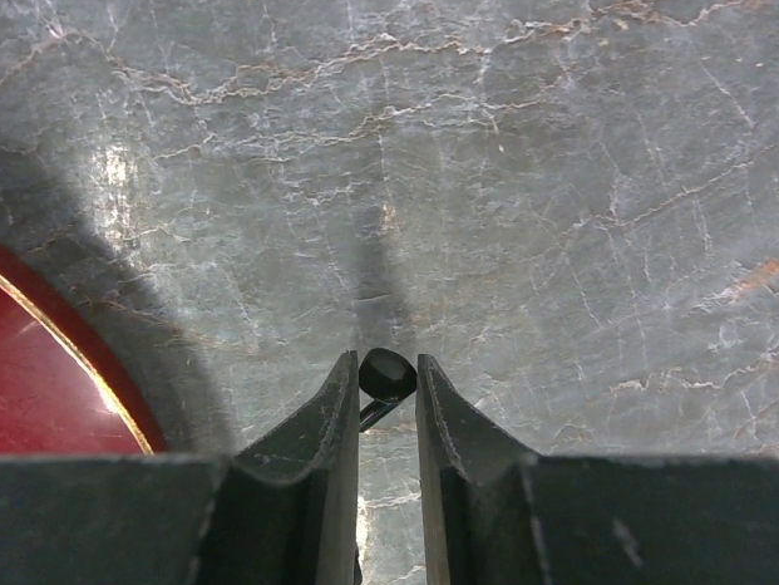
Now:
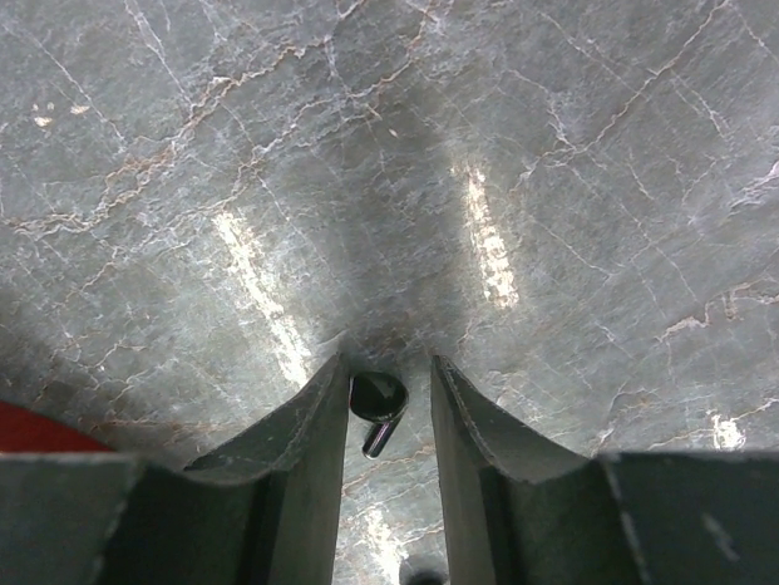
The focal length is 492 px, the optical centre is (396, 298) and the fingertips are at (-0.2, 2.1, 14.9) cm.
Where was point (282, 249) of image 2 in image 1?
[368, 202]
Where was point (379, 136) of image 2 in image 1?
[490, 145]
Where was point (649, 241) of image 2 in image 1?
[634, 311]
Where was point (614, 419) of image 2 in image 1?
[555, 445]
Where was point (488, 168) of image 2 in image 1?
[555, 208]
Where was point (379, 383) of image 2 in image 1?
[392, 363]
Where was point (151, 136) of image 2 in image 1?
[302, 51]
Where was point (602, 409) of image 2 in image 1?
[551, 434]
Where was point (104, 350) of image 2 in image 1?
[143, 228]
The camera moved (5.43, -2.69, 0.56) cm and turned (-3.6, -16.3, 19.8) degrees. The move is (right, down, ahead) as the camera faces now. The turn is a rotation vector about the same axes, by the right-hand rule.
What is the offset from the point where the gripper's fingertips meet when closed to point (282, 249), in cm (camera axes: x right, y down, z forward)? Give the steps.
In image 1: (368, 202)
Lens distortion: small
Corrected for the turn = (368, 202) rotated by (3.6, 16.3, -19.8) degrees = (470, 159)
Shift in x = 470 - 282 = 188 px
Pixels from centre = 470 - 396 = 74 px
Depth = (focal length * move right - pixels from centre * move ahead) / shift = (492 * 5.43 - 74 * 0.56) / 188 = (2671.56 - 41.44) / 188 = 2630.12 / 188 = 14.0 cm
Right of the camera = (x - centre x) * depth / focal length = (282 - 396) * 14.0 / 492 = -3.2 cm
Down from the camera = (y - centre y) * depth / focal length = (249 - 298) * 14.0 / 492 = -1.4 cm
From the fingertips = (right, down, depth) - fingertips = (-3.2, -1.4, 14.0) - (-0.2, 2.1, 14.9) = (-3.0, -3.5, -0.9) cm
Is that point where the fingertips would close? no
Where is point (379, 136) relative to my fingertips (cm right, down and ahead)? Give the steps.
In image 1: (490, 145)
Lens distortion: small
Corrected for the turn = (490, 145) rotated by (3.6, 16.3, -19.8) degrees = (576, 45)
Shift in x = 576 - 379 = 197 px
Pixels from centre = 576 - 396 = 180 px
Depth = (focal length * move right - pixels from centre * move ahead) / shift = (492 * 5.43 - 180 * 0.56) / 197 = (2671.56 - 100.8) / 197 = 2570.76 / 197 = 13.0 cm
Right of the camera = (x - centre x) * depth / focal length = (379 - 396) * 13.0 / 492 = -0.4 cm
Down from the camera = (y - centre y) * depth / focal length = (136 - 298) * 13.0 / 492 = -4.3 cm
From the fingertips = (right, down, depth) - fingertips = (-0.4, -4.3, 13.0) - (-0.2, 2.1, 14.9) = (-0.2, -6.4, -1.9) cm
Is that point where the fingertips would close? no
